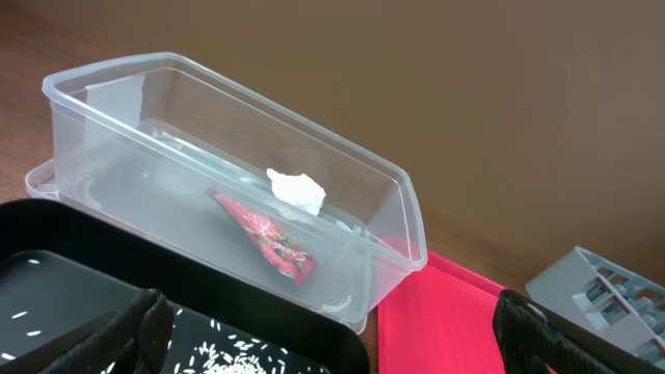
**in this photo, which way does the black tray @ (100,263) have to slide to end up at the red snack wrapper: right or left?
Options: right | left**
right

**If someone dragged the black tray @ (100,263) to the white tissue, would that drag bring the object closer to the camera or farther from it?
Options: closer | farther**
farther

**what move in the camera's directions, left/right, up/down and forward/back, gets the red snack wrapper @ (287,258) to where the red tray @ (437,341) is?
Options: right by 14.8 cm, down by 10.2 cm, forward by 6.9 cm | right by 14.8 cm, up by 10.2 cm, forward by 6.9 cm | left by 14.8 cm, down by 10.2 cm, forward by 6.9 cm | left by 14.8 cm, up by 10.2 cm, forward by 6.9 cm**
right by 14.8 cm, down by 10.2 cm, forward by 6.9 cm

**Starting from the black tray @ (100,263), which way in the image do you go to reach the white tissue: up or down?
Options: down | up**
up

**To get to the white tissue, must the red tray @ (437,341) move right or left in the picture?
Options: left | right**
left

